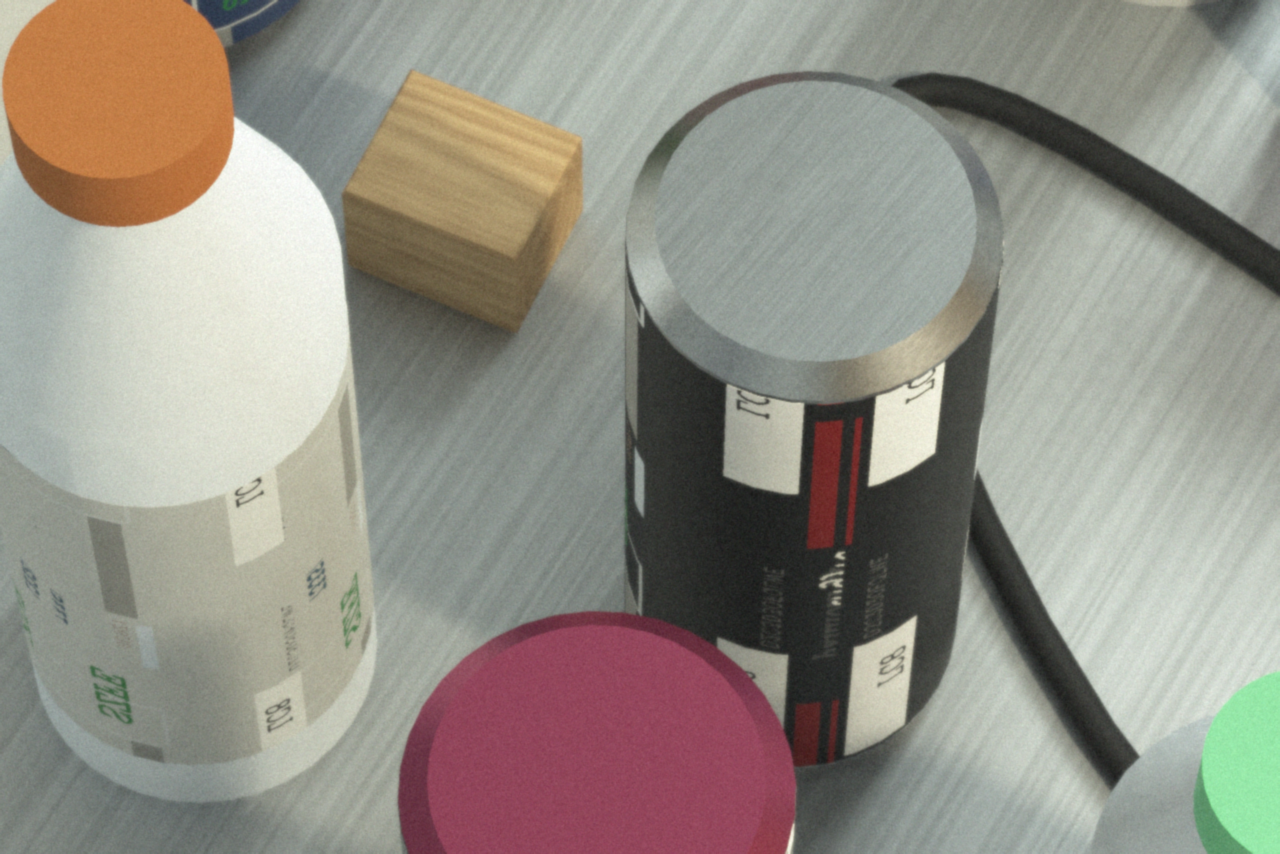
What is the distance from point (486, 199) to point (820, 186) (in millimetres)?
134

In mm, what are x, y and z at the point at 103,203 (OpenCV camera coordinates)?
(-71, -30, 728)

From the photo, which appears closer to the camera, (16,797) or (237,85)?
(16,797)

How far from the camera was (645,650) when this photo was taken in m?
0.74

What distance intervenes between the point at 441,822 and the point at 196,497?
7.7cm

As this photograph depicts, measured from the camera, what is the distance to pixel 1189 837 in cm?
75.0

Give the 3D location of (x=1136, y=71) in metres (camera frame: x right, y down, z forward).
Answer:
(0.084, -0.060, 0.935)

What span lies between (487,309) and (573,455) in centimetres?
2.9

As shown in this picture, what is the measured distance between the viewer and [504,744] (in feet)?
2.40

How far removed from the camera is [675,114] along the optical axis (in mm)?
931

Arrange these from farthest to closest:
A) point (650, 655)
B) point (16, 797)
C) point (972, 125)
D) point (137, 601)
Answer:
point (972, 125)
point (16, 797)
point (137, 601)
point (650, 655)

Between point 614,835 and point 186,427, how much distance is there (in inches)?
3.47

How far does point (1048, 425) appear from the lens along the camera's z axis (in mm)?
904

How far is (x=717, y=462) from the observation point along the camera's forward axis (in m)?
0.78

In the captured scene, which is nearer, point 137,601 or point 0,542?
point 137,601

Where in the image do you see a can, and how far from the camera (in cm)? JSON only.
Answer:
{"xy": [809, 393], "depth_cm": 75.9}

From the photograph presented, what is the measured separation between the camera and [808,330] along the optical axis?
0.76 metres

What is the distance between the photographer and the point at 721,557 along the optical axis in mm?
810
